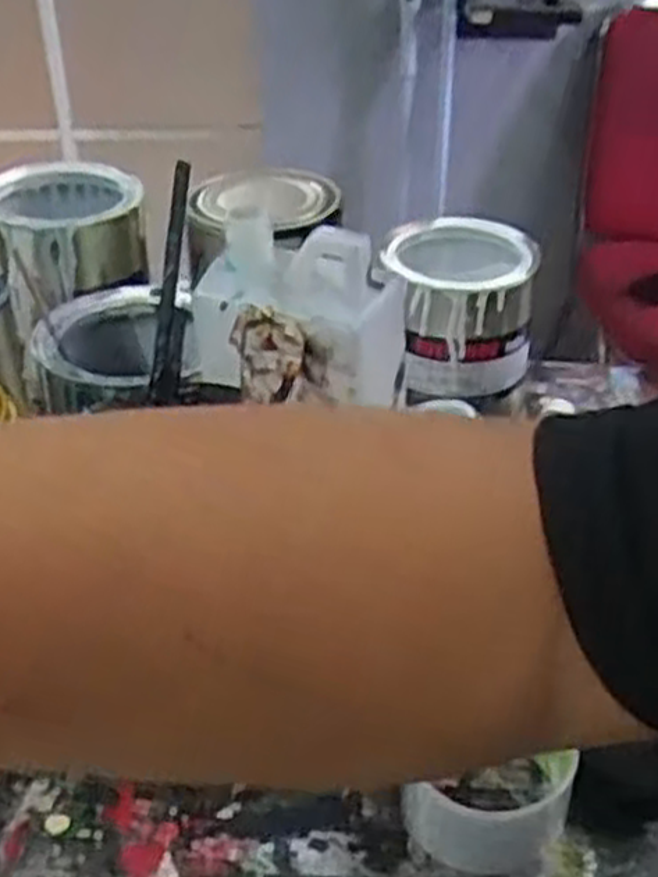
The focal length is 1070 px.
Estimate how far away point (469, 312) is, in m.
0.72
